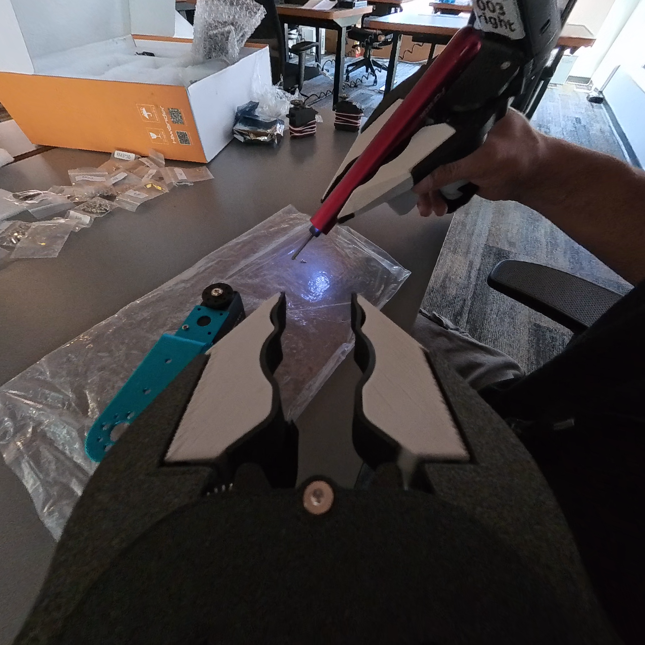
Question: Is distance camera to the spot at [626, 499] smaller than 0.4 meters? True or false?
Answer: True

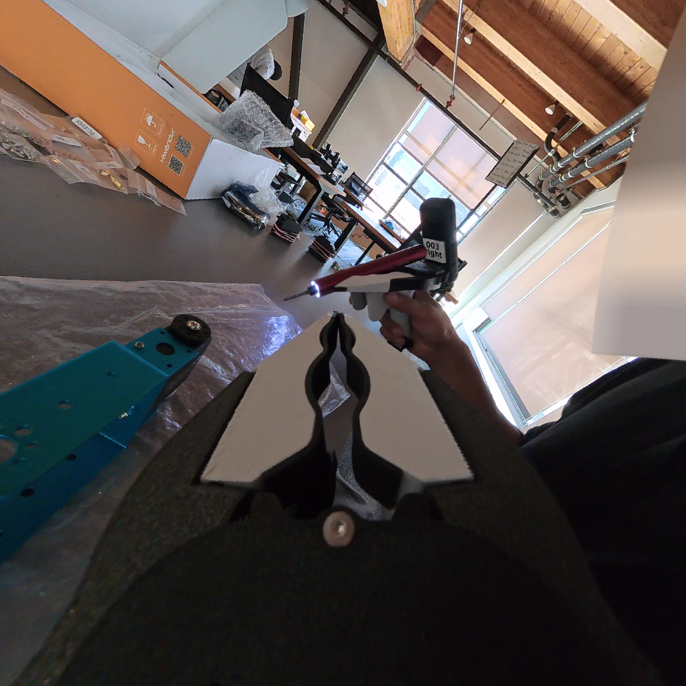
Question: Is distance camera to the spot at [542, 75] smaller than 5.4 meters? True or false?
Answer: True

